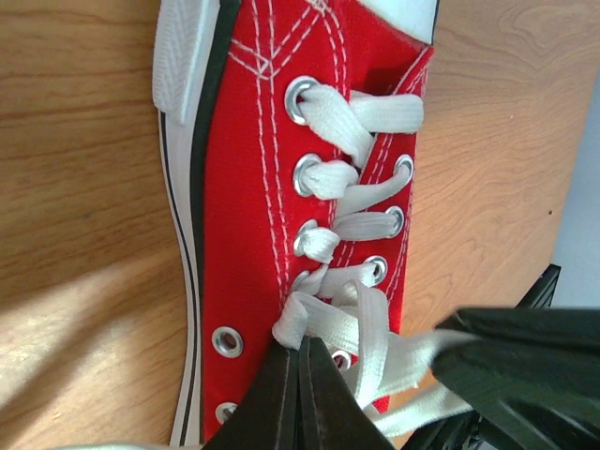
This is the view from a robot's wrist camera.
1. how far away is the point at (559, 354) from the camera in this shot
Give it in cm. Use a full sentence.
In this image, the depth of the point at (559, 354) is roughly 7.3 cm.
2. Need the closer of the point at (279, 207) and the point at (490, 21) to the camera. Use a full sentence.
Of the point at (279, 207) and the point at (490, 21), nearest the camera position is the point at (279, 207).
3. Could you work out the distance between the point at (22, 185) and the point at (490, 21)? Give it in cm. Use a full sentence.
From the point at (22, 185) to the point at (490, 21) it is 25.5 cm.
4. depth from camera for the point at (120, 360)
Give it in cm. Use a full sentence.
Measured from the camera, the point at (120, 360) is 11.2 cm away.
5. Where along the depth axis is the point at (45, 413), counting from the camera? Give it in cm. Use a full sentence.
The point at (45, 413) sits 10.1 cm from the camera.
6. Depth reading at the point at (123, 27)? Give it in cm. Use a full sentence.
The z-distance from the camera to the point at (123, 27) is 9.0 cm.
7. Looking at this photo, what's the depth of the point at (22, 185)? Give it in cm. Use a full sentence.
In camera coordinates, the point at (22, 185) has a depth of 8.4 cm.
